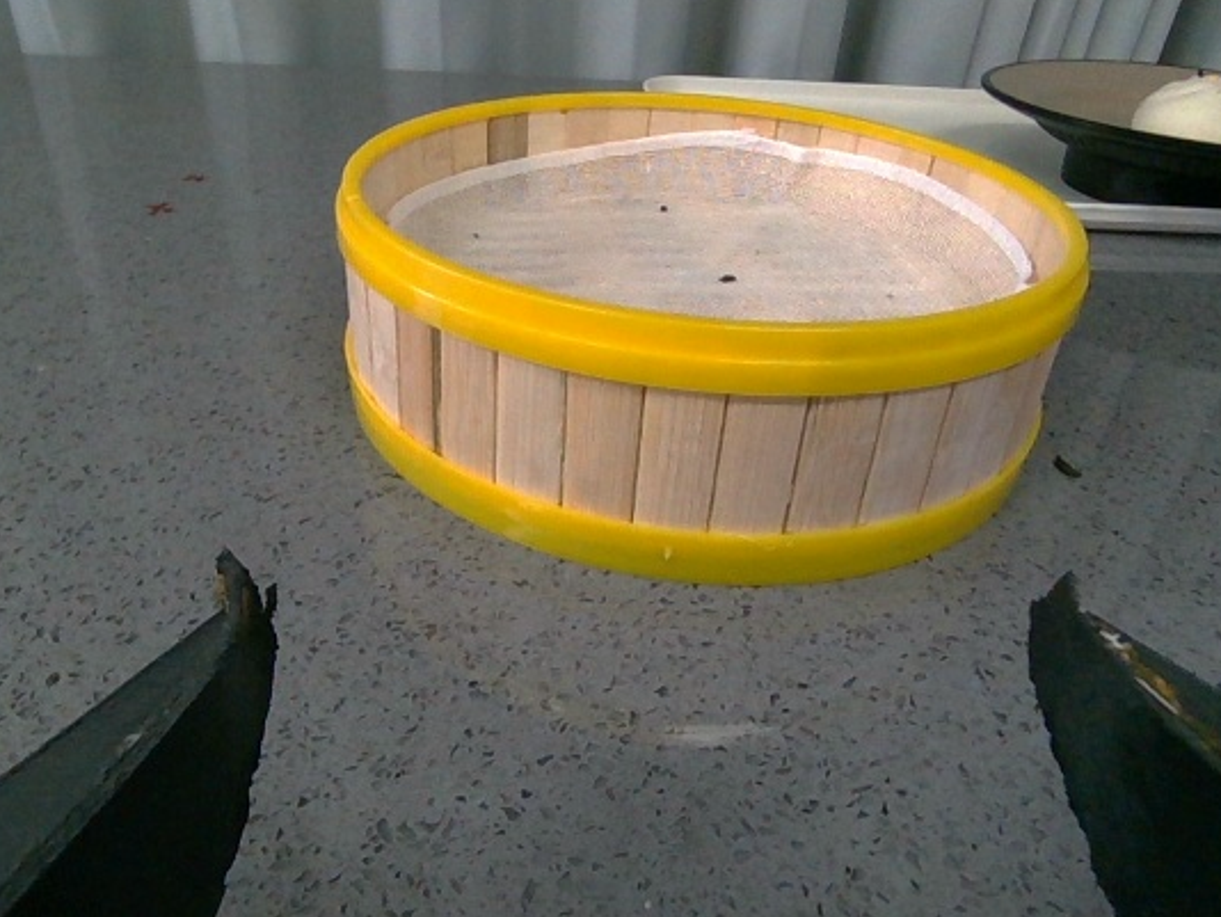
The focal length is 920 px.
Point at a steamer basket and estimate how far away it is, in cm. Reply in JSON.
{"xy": [613, 435], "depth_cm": 20.3}
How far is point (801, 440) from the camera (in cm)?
19.9
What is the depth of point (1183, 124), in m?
0.440
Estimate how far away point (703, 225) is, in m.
0.354
